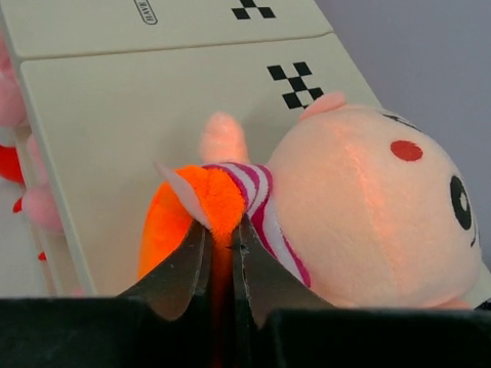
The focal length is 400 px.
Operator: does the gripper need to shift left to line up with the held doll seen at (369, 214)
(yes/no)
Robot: No.
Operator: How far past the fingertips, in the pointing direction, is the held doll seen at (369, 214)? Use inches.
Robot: 0.2 in.
